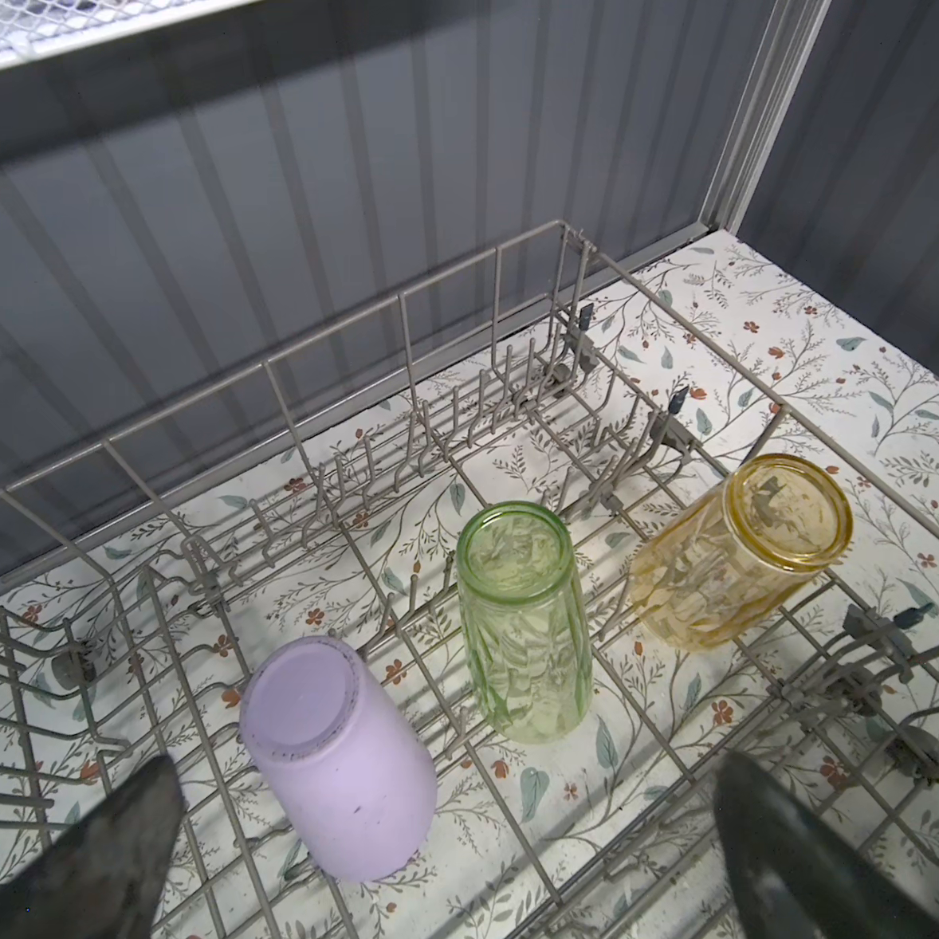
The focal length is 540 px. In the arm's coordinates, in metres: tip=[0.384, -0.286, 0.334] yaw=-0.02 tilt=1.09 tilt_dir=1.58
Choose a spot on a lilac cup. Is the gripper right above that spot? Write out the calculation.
Lilac cup: pixel (342, 759)
Going straight down, the gripper lands at: (471, 858)
Error right in the picture: about -0.054 m
Error up in the picture: about 0.029 m
Picture right, in the arm's axes = (cos(yaw), sin(yaw)) = (cos(-0.02), sin(-0.02)) = (1.000, -0.020)
Picture up, in the arm's axes = (-sin(yaw), cos(yaw)) = (0.020, 1.000)
Move = error right * picture right + error up * picture up = -0.054 * (1.000, -0.020) + 0.029 * (0.020, 1.000) = (-0.053, 0.030) m
New position = tip + move = (0.384, -0.286) + (-0.053, 0.030) = (0.331, -0.256) m
Distance to move = sqrt((-0.053)^2 + 0.030^2) = 0.061 m
Lined up (within 0.02 m)? 0.061 >= 0.02, so no
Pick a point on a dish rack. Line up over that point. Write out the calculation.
Dish rack: pixel (103, 685)
Going straight down, the gripper lands at: (471, 858)
Error right in the picture: about -0.287 m
Error up in the picture: about 0.106 m
Picture right, in the arm's axes = (cos(yaw), sin(yaw)) = (cos(-0.02), sin(-0.02)) = (1.000, -0.020)
Picture up, in the arm's axes = (-sin(yaw), cos(yaw)) = (0.020, 1.000)
Move = error right * picture right + error up * picture up = -0.287 * (1.000, -0.020) + 0.106 * (0.020, 1.000) = (-0.285, 0.112) m
New position = tip + move = (0.384, -0.286) + (-0.285, 0.112) = (0.099, -0.174) m
Distance to move = sqrt((-0.285)^2 + 0.112^2) = 0.306 m
Lined up before the move (within 0.02 m)? 0.306 >= 0.02, so no
